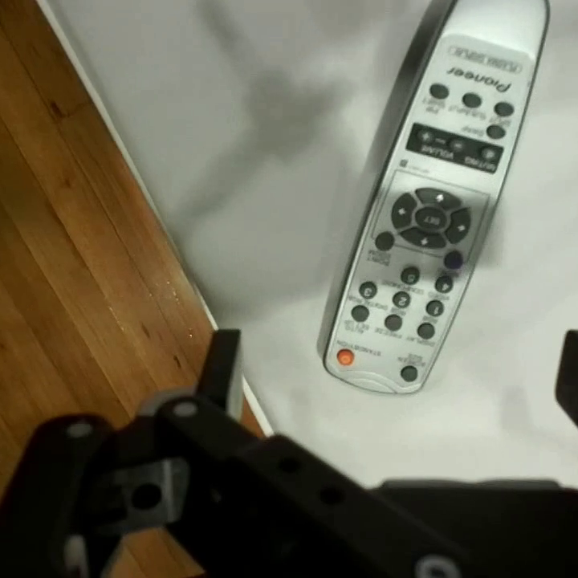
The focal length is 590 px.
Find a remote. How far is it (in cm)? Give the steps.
Location: (437, 175)
Endpoints: (369, 167), (495, 207)
Apparent size = sqrt((495 - 369)**2 + (207 - 167)**2) = 132 px
Real size ~ 5.4 cm
Distance from the camera = focal length * real size / apparent size = 590 * 5.4 / 132 = 24.1 cm
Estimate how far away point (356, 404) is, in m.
0.282
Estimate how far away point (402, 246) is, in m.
0.247
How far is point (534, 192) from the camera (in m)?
0.243
